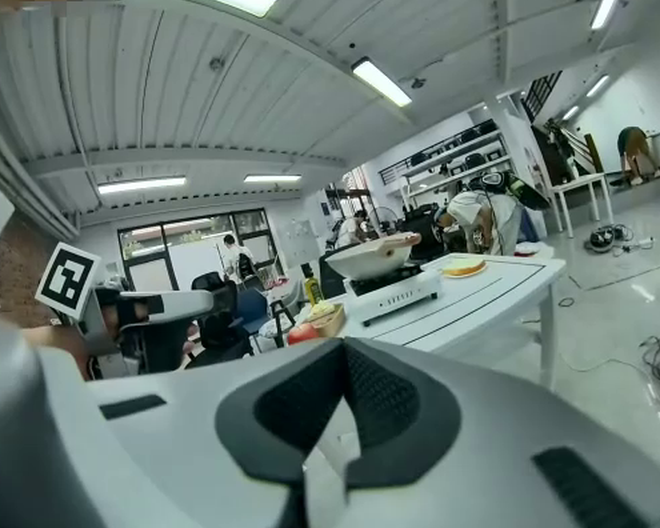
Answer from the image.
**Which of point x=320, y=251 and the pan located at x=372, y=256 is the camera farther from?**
Point x=320, y=251, by depth.

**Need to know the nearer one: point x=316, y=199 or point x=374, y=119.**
Point x=374, y=119 is closest.

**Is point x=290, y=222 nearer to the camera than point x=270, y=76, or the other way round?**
Pretty sure it's point x=270, y=76.

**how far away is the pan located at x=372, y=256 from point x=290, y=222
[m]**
Estimated: 4.7 m.

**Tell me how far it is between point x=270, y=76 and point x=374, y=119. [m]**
Looks like 2.0 m.

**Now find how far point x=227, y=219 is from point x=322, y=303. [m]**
Approximately 4.7 m.

